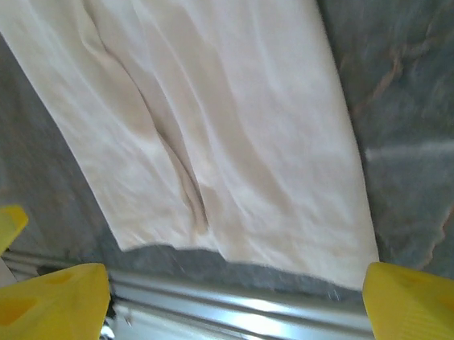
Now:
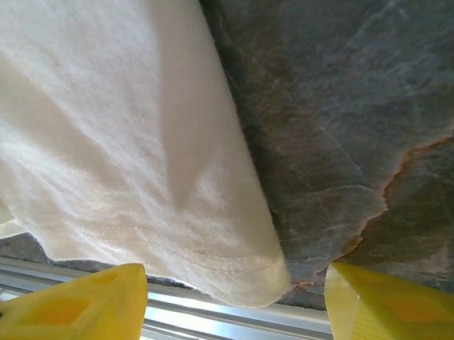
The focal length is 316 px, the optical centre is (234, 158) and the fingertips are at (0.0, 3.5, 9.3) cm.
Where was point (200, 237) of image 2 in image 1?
[335, 244]
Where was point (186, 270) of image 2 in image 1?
[321, 267]
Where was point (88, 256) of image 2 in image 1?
[252, 259]
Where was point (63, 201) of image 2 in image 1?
[249, 223]
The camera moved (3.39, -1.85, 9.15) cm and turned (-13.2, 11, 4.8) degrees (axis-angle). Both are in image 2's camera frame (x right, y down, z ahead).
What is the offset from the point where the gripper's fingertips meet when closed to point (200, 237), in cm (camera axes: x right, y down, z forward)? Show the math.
Same point in image 1: (335, 244)
Lens distortion: small
Corrected for the turn = (335, 244) rotated by (13.2, -11, -4.8) degrees = (272, 162)
Disparity in y = 162 − 237 = -75 px
Pixels from centre = 162 − 158 = 4 px
Depth = (focal length × move down − pixels from centre × move ahead) / disparity = (316 × (-1.85) − 4 × 9.15) / (-75) = (-584.6 − 36.6) / (-75) = -621.2 / (-75) = 8.3 cm
Right of the camera = (x − centre x) × depth / focal length = (200 − 234) × 8.3 / 316 = -0.9 cm
Down from the camera = (y − centre y) × depth / focal length = (237 − 158) × 8.3 / 316 = 2.1 cm
From the fingertips = (right, down, depth) − fingertips = (-0.9, 2.1, 8.3) − (0.0, 3.5, 9.3) = (-0.9, -1.4, -1.0) cm
Is that point where the fingertips would close? maybe
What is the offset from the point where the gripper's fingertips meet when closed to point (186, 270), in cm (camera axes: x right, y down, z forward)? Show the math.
Same point in image 1: (321, 267)
Lens distortion: small
Corrected for the turn = (321, 267) rotated by (13.2, -11, -4.8) degrees = (261, 183)
Disparity in y = 183 − 270 = -87 px
Pixels from centre = 183 − 158 = 25 px
Depth = (focal length × move down − pixels from centre × move ahead) / disparity = (316 × (-1.85) − 25 × 9.15) / (-87) = (-584.6 − 228.75) / (-87) = -813.35 / (-87) = 9.3 cm
Right of the camera = (x − centre x) × depth / focal length = (186 − 234) × 9.3 / 316 = -1.4 cm
Down from the camera = (y − centre y) × depth / focal length = (270 − 158) × 9.3 / 316 = 3.3 cm
From the fingertips = (right, down, depth) − fingertips = (-1.4, 3.3, 9.3) − (0.0, 3.5, 9.3) = (-1.4, -0.2, 0.0) cm
Is that point where the fingertips would close? yes
